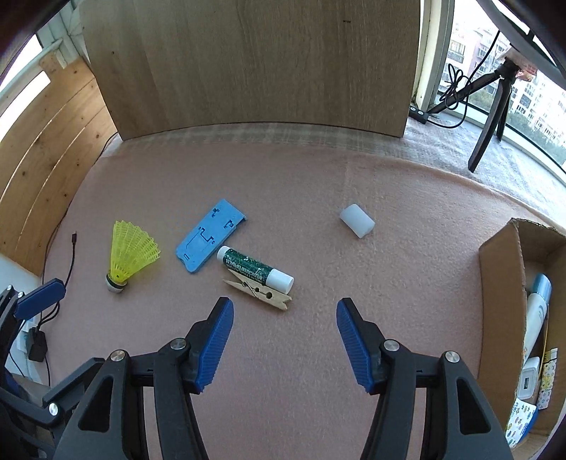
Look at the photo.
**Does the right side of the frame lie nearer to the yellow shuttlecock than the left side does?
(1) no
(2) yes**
(1) no

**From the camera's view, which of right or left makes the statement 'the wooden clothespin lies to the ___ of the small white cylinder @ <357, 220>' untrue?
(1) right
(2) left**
(1) right

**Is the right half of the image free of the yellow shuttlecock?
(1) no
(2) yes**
(2) yes

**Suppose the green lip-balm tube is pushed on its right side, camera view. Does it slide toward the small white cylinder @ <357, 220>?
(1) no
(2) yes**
(1) no

